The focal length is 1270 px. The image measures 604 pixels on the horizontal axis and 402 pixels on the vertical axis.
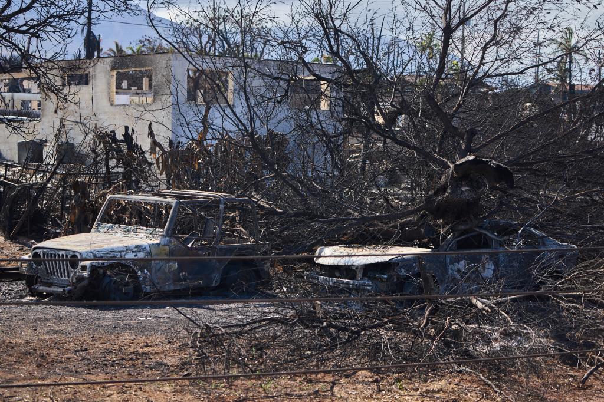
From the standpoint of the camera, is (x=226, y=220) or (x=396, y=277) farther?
(x=226, y=220)

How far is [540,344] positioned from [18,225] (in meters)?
18.4

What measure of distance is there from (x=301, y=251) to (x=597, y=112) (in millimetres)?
5870

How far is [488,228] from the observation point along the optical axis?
1680cm

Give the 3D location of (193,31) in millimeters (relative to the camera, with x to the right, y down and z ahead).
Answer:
(-2344, -3652, 27359)

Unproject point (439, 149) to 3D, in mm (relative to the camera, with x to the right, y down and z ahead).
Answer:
(2141, -806, 19828)

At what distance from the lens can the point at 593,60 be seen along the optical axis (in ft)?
65.5

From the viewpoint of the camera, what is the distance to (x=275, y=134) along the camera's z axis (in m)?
25.5

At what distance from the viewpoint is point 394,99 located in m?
21.9

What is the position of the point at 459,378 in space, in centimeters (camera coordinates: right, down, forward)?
(134, 151, 1081)

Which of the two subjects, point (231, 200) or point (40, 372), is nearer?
point (40, 372)

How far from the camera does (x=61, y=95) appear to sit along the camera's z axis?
73.0 feet

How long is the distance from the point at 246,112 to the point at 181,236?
5.18 metres

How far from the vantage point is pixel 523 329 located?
11.1 m

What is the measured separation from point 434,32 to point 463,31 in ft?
2.82

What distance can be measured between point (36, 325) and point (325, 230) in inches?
213

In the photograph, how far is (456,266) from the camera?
50.2ft

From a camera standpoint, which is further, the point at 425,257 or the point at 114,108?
the point at 114,108

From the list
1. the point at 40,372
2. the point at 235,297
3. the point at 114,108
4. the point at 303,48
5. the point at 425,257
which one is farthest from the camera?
the point at 114,108

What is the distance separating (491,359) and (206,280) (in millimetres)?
8818

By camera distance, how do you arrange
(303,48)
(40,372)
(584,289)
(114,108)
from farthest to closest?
(114,108)
(303,48)
(584,289)
(40,372)

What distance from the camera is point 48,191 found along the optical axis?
2822 cm

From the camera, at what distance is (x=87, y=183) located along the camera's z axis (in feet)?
92.2
